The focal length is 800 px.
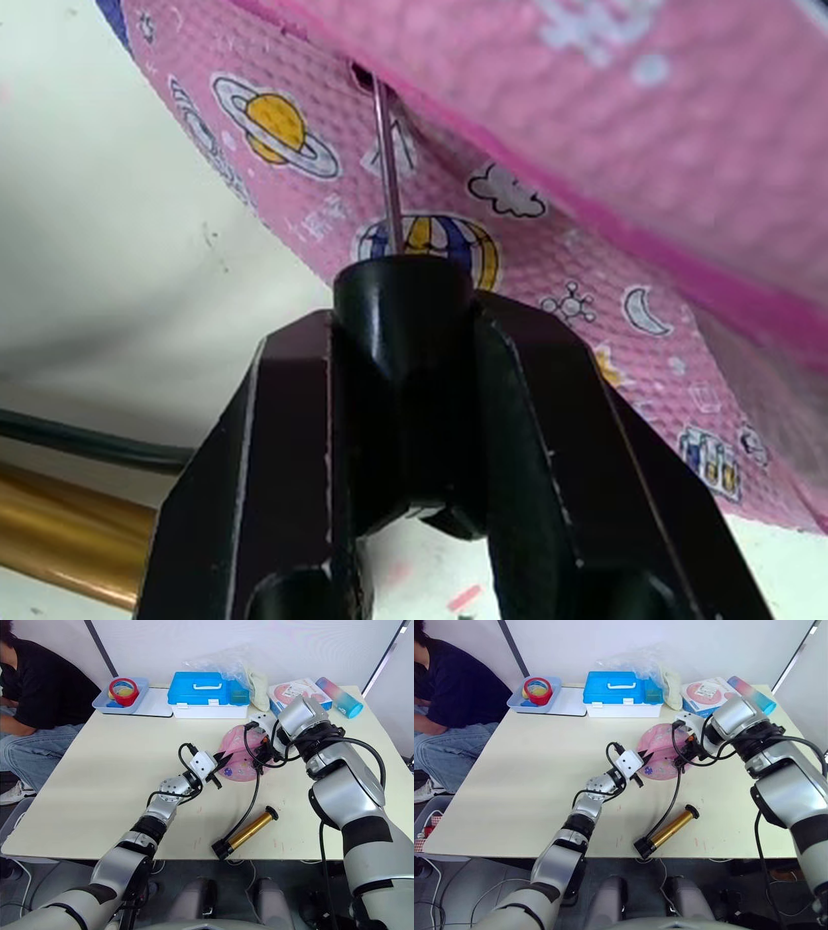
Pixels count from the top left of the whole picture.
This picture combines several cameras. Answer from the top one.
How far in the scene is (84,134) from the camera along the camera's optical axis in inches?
8.87

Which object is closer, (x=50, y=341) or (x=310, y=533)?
(x=310, y=533)

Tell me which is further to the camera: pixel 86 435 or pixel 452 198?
pixel 86 435

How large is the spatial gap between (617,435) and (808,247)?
25 mm

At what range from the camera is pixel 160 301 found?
23.3 centimetres

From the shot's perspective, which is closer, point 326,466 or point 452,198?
point 326,466

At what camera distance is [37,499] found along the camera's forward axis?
9.21 inches

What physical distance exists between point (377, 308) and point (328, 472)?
0.088 ft

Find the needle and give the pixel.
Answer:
(388, 173)

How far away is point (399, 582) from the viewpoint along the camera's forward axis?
0.782 feet

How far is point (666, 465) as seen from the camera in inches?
2.78

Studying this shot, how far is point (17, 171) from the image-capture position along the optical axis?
0.23 meters

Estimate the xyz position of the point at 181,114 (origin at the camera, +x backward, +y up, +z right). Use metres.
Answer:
(-0.124, 0.032, -0.037)

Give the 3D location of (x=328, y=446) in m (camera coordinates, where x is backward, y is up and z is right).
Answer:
(-0.069, -0.012, -0.007)

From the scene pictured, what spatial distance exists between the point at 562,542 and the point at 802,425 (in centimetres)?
2.6

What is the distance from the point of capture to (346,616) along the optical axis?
0.06 m

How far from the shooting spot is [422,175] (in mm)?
114

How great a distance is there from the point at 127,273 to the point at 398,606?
0.422ft
